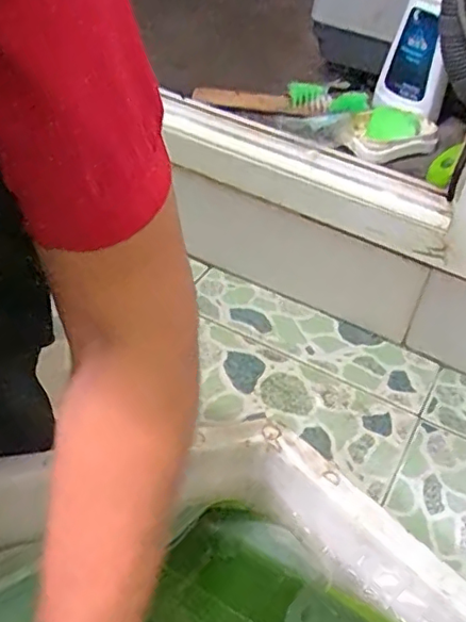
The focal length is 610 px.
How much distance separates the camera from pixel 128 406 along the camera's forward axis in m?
0.291

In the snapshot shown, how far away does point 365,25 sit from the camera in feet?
2.718

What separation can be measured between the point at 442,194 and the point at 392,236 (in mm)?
68

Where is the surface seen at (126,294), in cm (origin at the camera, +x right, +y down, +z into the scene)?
(-4.8, -0.7, 27.9)

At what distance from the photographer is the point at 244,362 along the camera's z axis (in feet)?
2.198

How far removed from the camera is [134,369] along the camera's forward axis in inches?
11.26

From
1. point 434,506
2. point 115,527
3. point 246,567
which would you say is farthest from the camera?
point 434,506

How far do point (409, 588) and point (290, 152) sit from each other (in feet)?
1.520

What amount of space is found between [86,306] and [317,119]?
51.7 cm

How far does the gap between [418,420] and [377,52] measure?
489mm

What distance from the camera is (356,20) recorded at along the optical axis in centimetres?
84.3

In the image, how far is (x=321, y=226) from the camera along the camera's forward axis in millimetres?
685

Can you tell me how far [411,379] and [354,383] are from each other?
0.066 m

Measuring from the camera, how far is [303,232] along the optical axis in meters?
0.704

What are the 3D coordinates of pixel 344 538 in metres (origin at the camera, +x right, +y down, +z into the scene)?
(0.077, 0.156, 0.418)

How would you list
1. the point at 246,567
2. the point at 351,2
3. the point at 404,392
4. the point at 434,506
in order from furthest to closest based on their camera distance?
the point at 351,2 → the point at 404,392 → the point at 434,506 → the point at 246,567

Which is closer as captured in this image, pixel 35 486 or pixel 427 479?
pixel 35 486

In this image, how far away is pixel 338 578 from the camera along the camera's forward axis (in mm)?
426

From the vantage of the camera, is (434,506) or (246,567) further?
(434,506)

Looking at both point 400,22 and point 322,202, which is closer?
point 322,202

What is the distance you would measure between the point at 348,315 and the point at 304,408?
14.2 centimetres

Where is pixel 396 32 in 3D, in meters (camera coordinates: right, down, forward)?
(0.206, -0.350, 0.775)

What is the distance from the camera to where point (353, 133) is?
2.371 ft
